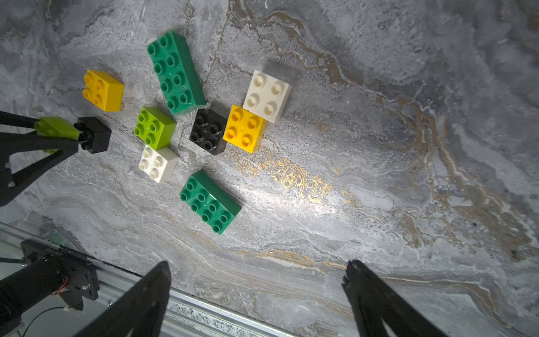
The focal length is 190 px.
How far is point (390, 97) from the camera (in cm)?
14.8
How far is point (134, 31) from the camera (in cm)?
20.2
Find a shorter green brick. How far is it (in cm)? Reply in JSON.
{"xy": [208, 200], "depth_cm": 20.3}
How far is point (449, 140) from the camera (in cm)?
14.4
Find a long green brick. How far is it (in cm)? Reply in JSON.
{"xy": [169, 53], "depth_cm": 17.6}
